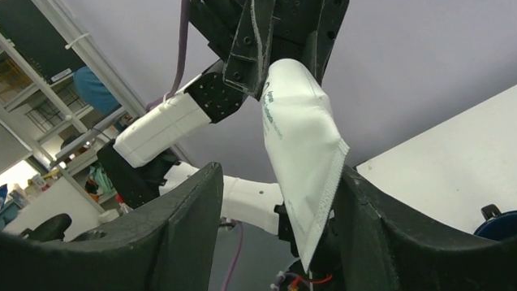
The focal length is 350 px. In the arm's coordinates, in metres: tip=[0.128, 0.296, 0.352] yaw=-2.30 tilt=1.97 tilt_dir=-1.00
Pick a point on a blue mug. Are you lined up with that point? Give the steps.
Blue mug: at (502, 225)
Going straight down, the gripper lands at: (276, 170)
Gap right in the picture ≈ 0.109 m
Gap up in the picture ≈ 0.155 m (as if seen from straight overhead; perspective puts the point's pixel below the landing spot)
Picture right, in the arm's axes = (cos(yaw), sin(yaw)) = (cos(-2.30), sin(-2.30)) = (-0.666, -0.746)
Picture up, in the arm's axes = (-sin(yaw), cos(yaw)) = (0.746, -0.666)
Move = gap right · picture right + gap up · picture up = 0.109 · (-0.666, -0.746) + 0.155 · (0.746, -0.666) = (0.043, -0.185) m
New position = tip + move = (0.128, 0.296) + (0.043, -0.185) = (0.171, 0.111) m
Length of the move = √(0.043² + (-0.185)²) = 0.190 m
Lined up (within 0.02 m)? 0.190 ≥ 0.02, so no
